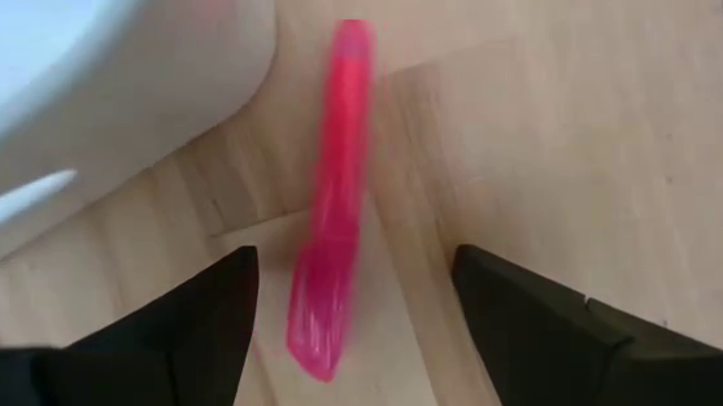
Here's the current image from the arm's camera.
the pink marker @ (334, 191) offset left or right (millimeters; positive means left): +8
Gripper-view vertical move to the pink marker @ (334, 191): up
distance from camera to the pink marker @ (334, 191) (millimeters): 103
